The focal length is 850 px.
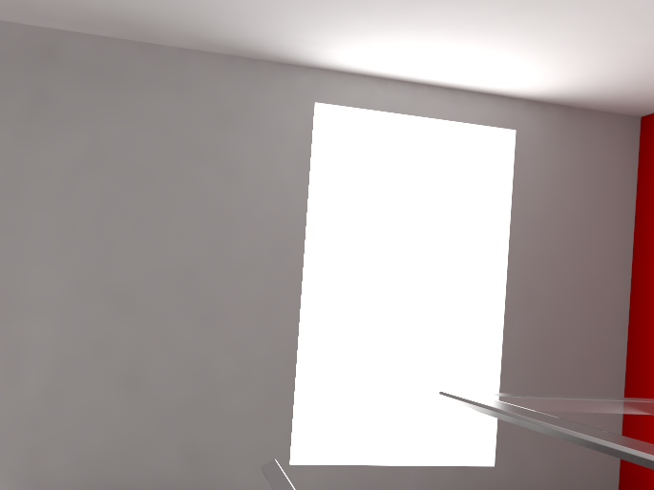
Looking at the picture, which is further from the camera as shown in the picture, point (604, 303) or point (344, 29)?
point (604, 303)

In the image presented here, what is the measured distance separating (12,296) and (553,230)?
322 centimetres

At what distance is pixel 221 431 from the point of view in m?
4.72

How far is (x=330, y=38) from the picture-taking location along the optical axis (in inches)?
173

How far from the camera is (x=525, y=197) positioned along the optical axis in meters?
5.30

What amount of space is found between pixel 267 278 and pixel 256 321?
253 mm

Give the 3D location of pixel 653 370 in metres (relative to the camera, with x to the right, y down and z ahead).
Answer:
(2.02, 0.78, 5.17)

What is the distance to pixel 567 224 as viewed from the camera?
5.37 meters

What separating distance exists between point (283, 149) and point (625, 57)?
1910 mm

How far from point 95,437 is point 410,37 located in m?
2.67

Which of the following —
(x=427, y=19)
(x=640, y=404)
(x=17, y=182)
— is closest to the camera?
(x=640, y=404)

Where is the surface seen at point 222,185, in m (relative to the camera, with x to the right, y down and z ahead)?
(-0.58, -0.33, 4.79)

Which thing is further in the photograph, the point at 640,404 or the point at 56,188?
the point at 56,188

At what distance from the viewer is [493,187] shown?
5.53m

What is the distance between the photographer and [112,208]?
4.63 m

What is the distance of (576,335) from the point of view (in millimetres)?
5351

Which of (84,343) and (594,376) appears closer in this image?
(84,343)

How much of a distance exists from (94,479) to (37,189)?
1.58 m

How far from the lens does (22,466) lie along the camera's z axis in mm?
4442

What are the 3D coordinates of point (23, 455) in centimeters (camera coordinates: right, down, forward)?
(-159, 111, 445)

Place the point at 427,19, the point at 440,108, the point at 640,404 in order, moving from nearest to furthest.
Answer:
the point at 640,404 → the point at 427,19 → the point at 440,108

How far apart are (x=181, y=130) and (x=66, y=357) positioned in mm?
1383

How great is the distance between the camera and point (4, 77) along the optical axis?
14.8 ft
